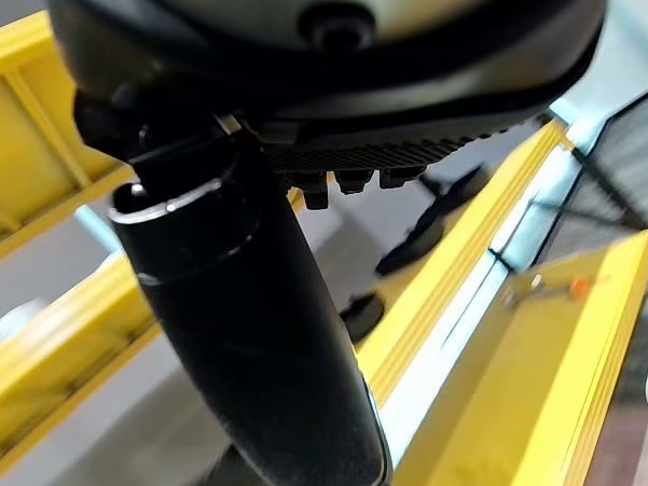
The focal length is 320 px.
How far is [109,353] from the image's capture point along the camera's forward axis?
502 mm

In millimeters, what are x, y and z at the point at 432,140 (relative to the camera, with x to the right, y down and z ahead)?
(21, -20, 65)

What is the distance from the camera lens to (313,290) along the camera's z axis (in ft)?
0.225

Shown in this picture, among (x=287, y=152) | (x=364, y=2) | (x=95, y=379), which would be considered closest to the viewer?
(x=364, y=2)

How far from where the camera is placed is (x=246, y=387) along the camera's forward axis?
0.066 meters

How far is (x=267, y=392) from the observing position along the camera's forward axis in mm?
67

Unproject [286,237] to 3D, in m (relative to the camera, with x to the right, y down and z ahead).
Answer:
(-0.007, -0.001, 0.063)

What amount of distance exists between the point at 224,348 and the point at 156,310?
1.5 centimetres

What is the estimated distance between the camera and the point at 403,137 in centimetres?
6.2

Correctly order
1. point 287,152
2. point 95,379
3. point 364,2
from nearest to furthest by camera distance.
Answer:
point 364,2
point 287,152
point 95,379

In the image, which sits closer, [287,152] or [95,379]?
[287,152]

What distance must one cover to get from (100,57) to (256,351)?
0.181ft

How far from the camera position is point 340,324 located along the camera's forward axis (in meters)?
0.078

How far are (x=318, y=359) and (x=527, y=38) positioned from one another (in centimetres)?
6.5

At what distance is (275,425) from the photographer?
0.231 feet

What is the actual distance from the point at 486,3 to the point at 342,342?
6.6 centimetres

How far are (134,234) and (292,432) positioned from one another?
5.3cm

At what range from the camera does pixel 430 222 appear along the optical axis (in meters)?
0.788

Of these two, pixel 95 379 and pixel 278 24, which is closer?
pixel 278 24

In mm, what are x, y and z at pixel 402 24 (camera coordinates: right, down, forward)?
(11, -30, 45)

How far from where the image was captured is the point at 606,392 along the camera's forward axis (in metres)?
0.607

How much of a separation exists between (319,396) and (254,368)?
16mm
